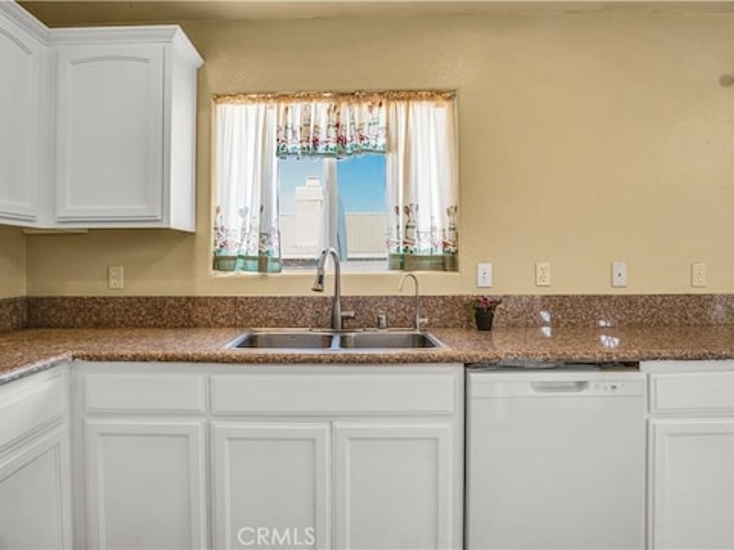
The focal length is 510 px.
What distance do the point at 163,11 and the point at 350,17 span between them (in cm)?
86

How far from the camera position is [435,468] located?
1736 mm

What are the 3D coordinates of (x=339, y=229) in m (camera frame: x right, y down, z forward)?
(-0.13, -0.22, 2.49)

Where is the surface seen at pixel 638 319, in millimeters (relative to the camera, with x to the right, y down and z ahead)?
(1242, 204, 2379)

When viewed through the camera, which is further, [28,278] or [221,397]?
[28,278]

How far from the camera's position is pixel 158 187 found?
82.2 inches

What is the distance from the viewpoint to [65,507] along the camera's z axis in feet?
5.63

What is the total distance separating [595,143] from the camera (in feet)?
7.85

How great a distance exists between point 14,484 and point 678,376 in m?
2.11

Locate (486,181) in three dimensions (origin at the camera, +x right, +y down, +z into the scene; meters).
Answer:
(0.56, -0.44, 2.40)

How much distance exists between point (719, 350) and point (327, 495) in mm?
1418

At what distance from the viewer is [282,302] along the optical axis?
239cm

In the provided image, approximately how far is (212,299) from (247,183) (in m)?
0.57

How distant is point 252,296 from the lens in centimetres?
239

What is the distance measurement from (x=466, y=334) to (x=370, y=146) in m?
0.97

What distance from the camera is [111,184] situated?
6.82ft

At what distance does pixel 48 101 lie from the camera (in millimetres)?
2045

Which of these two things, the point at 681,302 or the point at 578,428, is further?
the point at 681,302

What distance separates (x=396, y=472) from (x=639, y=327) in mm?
1346

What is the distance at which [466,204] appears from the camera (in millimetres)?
2406

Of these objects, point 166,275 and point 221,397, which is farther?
point 166,275
